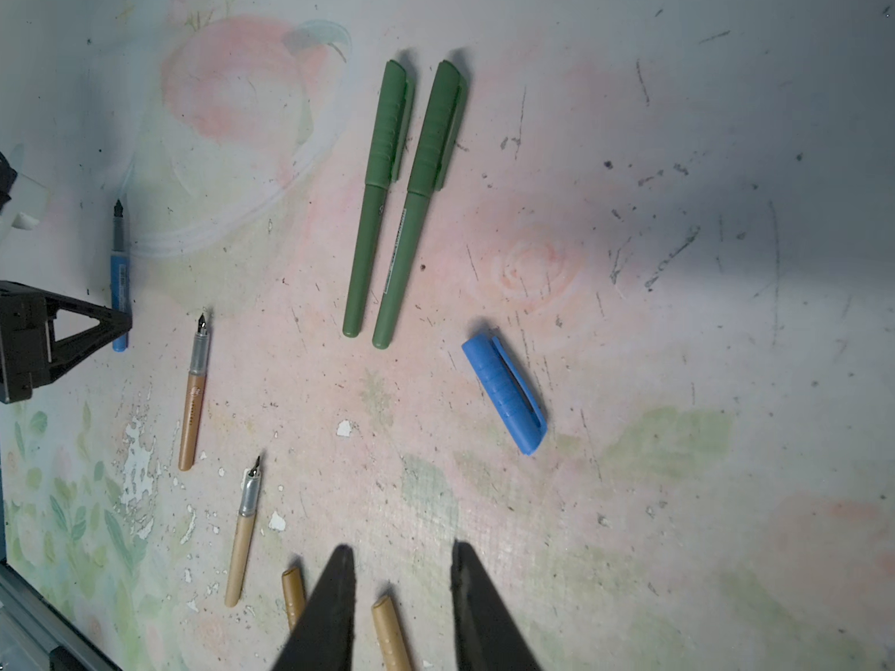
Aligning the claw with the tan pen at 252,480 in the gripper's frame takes 10.1 centimetres to the left and 11.9 centimetres down.
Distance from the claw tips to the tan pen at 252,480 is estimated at 21.3 centimetres.
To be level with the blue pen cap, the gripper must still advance 9.5 centimetres.
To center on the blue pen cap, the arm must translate right.
